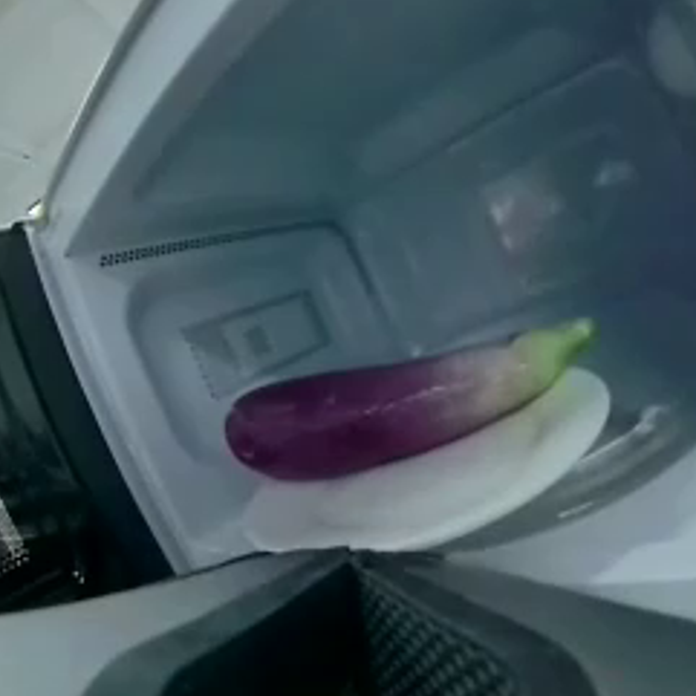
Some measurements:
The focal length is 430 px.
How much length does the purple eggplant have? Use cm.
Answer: 13.8
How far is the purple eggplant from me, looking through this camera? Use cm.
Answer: 16.4
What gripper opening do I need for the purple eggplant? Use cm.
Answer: 3.5
